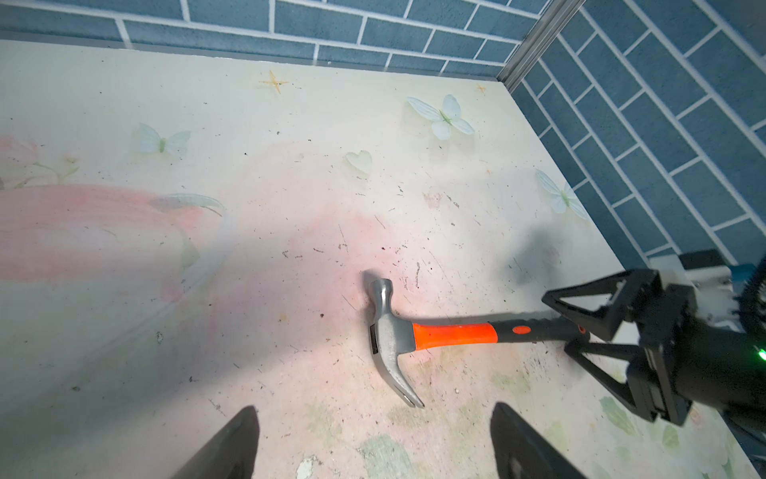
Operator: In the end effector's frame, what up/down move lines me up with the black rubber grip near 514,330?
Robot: Down 0.099 metres
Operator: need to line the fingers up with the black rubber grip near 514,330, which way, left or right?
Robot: Right
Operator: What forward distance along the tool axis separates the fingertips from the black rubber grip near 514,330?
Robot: 0.151 metres
